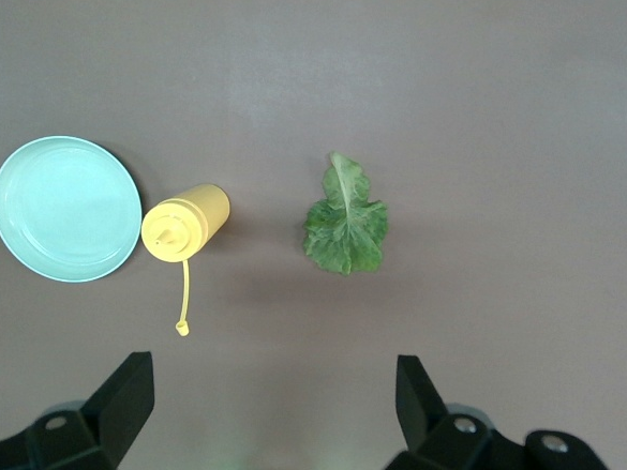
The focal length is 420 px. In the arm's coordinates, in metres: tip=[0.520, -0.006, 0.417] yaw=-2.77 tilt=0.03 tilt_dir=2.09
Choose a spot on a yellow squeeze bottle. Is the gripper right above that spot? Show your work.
Yellow squeeze bottle: pixel (185, 221)
Spot straight below the gripper: (293, 213)
Gap right in the picture ≈ -0.104 m
Gap up in the picture ≈ 0.018 m
Picture right, in the arm's axes = (cos(yaw), sin(yaw)) = (cos(-2.77), sin(-2.77)) = (-0.932, -0.363)
Picture up, in the arm's axes = (-sin(yaw), cos(yaw)) = (0.363, -0.932)
Move = gap right * picture right + gap up * picture up = -0.104 * (-0.932, -0.363) + 0.018 * (0.363, -0.932) = (0.103, 0.021) m
Goal = tip + move = (0.520, -0.006) + (0.103, 0.021) = (0.623, 0.015) m
Distance to move = sqrt(0.103^2 + 0.021^2) = 0.105 m
Lined up (within 0.02 m)? 0.105 >= 0.02, so no
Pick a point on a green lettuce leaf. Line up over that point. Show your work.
Green lettuce leaf: pixel (344, 226)
Spot straight below the gripper: (293, 213)
Gap right in the picture ≈ 0.069 m
Gap up in the picture ≈ -0.016 m
Picture right, in the arm's axes = (cos(yaw), sin(yaw)) = (cos(-2.77), sin(-2.77)) = (-0.932, -0.363)
Picture up, in the arm's axes = (-sin(yaw), cos(yaw)) = (0.363, -0.932)
Move = gap right * picture right + gap up * picture up = 0.069 * (-0.932, -0.363) + (-0.016) * (0.363, -0.932) = (-0.070, -0.010) m
Goal = tip + move = (0.520, -0.006) + (-0.070, -0.010) = (0.450, -0.016) m
Distance to move = sqrt((-0.070)^2 + (-0.010)^2) = 0.071 m
Lined up already (within 0.02 m)? 0.071 >= 0.02, so no
